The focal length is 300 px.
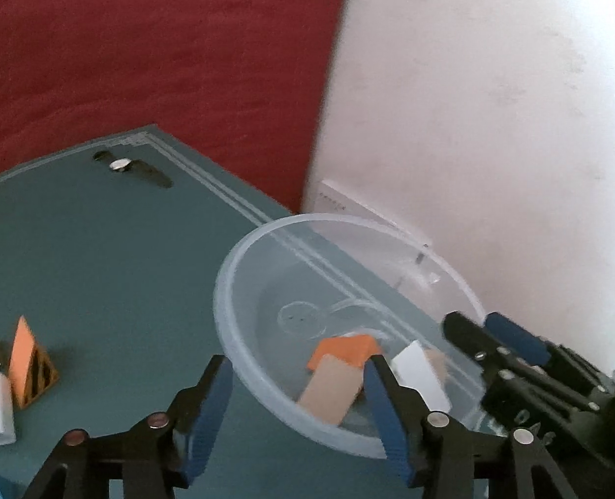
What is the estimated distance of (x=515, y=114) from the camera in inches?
20.32

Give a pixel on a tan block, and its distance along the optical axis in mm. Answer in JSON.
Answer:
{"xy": [331, 394], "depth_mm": 169}

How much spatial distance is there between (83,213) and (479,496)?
1.482 ft

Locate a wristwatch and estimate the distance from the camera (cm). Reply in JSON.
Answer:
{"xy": [132, 165], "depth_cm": 36.0}

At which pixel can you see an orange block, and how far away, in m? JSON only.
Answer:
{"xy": [346, 348], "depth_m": 0.191}

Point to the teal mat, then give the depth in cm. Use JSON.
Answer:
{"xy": [102, 256], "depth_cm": 23.3}

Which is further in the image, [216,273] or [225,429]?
[216,273]

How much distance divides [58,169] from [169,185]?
0.21 metres

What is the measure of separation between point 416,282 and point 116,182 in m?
0.38

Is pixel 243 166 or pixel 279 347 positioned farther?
pixel 243 166

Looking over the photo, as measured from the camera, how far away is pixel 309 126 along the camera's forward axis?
87.2 centimetres

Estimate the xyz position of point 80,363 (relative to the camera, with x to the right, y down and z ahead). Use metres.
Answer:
(-0.153, 0.072, 0.152)

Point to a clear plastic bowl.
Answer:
(250, 251)

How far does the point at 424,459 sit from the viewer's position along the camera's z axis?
5.9 cm

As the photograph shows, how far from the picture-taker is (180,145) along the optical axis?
0.45 m

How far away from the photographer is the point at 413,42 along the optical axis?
24.18 inches

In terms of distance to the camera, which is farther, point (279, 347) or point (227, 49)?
point (227, 49)

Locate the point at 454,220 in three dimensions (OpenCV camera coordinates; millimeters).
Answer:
(373, -82, 711)

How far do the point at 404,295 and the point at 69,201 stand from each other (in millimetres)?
397

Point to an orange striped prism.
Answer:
[31, 369]

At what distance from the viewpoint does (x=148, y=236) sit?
10.56 inches

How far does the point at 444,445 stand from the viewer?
0.06m

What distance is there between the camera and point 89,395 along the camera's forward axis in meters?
0.14
